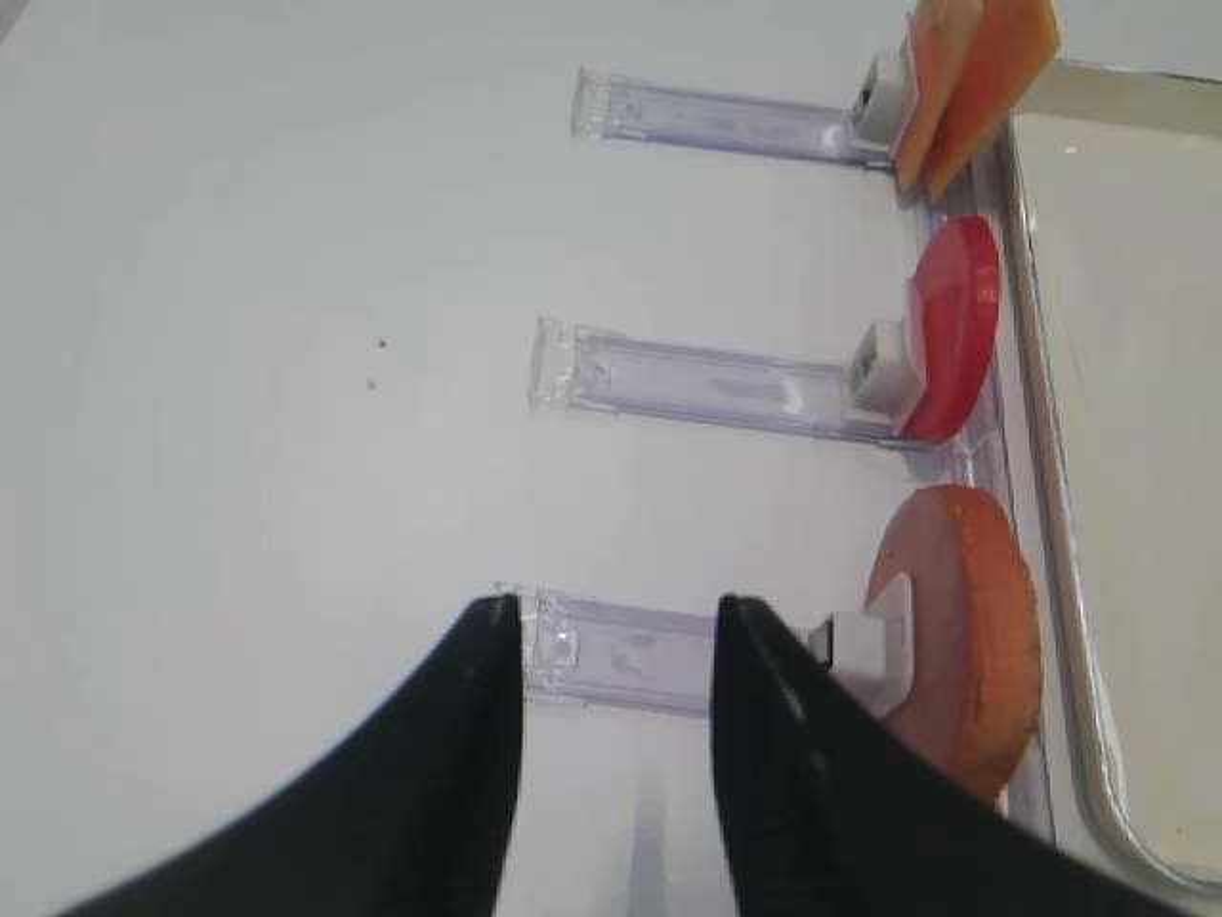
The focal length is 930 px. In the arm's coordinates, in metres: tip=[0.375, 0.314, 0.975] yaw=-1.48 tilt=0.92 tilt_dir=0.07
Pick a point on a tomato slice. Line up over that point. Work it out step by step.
Tomato slice: at (957, 281)
Spot straight below the gripper: (592, 843)
Error right in the image ≈ 0.124 m
Error up in the image ≈ 0.165 m
Image right, in the arm's axes = (cos(yaw), sin(yaw)) = (cos(-1.48), sin(-1.48)) = (0.091, -0.996)
Image up, in the arm's axes = (-sin(yaw), cos(yaw)) = (0.996, 0.091)
Move = error right * image right + error up * image up = 0.124 * (0.091, -0.996) + 0.165 * (0.996, 0.091) = (0.176, -0.108) m
Goal = tip + move = (0.375, 0.314) + (0.176, -0.108) = (0.551, 0.206) m
Length of the move = sqrt(0.176^2 + (-0.108)^2) = 0.206 m
Lined up to begin with (within 0.02 m)? 0.206 >= 0.02, so no
